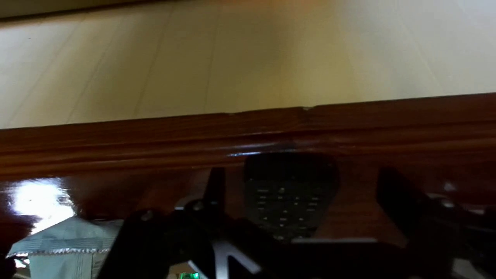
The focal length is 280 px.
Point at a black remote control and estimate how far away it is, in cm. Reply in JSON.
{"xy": [290, 193], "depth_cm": 17.9}
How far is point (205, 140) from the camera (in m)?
0.185
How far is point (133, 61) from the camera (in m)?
0.397
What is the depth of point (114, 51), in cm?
41.7
